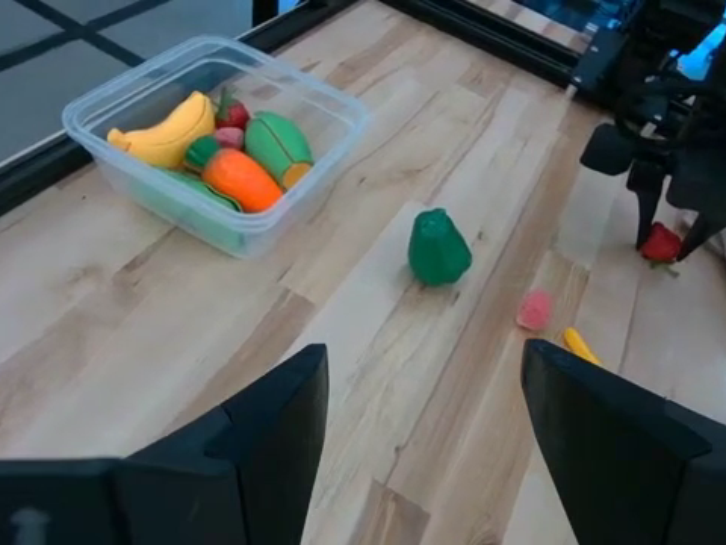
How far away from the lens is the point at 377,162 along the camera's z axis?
473 millimetres

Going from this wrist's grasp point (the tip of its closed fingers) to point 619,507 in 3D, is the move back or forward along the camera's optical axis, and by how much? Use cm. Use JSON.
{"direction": "back", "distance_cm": 4.0}

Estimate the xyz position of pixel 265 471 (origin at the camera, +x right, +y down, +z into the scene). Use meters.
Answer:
(-0.013, 0.027, 0.066)

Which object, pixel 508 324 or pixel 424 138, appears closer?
pixel 508 324

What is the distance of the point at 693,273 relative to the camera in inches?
18.27

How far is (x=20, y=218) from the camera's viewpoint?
0.358 metres

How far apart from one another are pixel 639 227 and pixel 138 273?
1.411 feet

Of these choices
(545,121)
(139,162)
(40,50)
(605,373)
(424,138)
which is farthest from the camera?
(40,50)

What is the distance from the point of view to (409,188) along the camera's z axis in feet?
1.505

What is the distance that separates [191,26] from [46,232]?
207.8 centimetres

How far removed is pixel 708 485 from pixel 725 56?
41.0 cm

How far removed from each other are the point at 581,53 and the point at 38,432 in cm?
73.3

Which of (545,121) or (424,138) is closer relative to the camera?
(424,138)

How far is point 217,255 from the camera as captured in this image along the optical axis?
1.220 feet

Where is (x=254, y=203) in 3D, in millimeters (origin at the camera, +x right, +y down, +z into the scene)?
(-82, -52, 376)

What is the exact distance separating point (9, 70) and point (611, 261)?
6.702 feet

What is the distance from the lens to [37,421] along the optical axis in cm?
28.0

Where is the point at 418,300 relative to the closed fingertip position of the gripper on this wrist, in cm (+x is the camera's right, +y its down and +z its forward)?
(3.0, 0.2, 27.3)

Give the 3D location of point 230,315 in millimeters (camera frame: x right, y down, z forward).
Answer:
(-92, 30, 344)

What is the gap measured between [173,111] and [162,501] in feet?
1.395

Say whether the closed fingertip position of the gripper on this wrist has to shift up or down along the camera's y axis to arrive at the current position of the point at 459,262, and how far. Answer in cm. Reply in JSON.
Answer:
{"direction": "up", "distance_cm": 2.8}

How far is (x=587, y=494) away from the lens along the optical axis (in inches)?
3.05

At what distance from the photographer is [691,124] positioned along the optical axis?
0.366 m

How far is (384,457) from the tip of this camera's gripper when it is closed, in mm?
216

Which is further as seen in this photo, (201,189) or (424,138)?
(424,138)

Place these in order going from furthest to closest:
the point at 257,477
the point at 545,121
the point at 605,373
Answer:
the point at 545,121, the point at 605,373, the point at 257,477

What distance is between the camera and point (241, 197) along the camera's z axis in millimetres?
375
